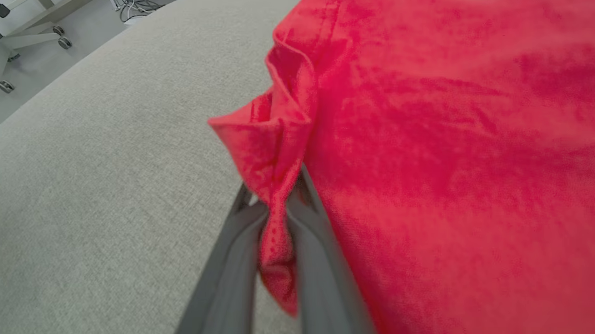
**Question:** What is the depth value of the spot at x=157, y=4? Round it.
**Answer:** about 175 centimetres

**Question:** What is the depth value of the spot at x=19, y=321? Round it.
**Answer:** about 17 centimetres

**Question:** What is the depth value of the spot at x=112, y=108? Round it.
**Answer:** about 29 centimetres

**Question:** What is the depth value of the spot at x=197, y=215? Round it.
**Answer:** about 18 centimetres

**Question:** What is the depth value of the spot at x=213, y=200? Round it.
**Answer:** about 18 centimetres

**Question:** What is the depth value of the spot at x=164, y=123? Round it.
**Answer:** about 24 centimetres

